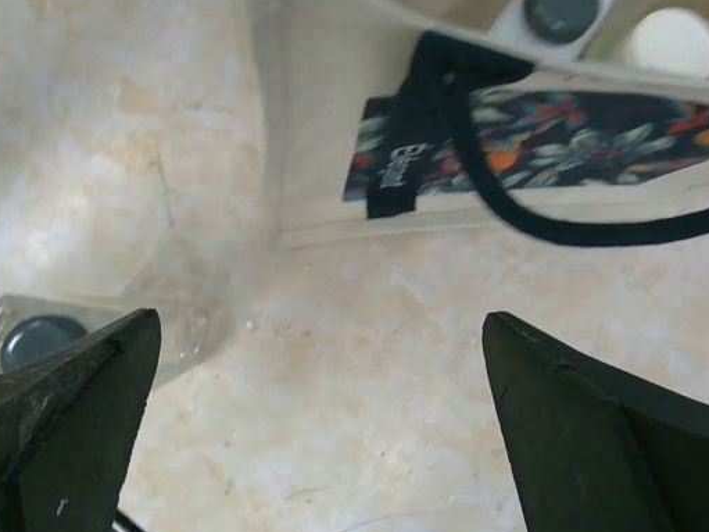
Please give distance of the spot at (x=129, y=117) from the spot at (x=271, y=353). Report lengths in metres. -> That's roughly 0.22 m.
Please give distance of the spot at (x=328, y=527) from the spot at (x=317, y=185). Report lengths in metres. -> That's roughly 0.25 m.
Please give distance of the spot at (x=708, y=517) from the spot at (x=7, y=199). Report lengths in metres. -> That's roughly 0.47 m.
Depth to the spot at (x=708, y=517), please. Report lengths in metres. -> 0.07 m or so.
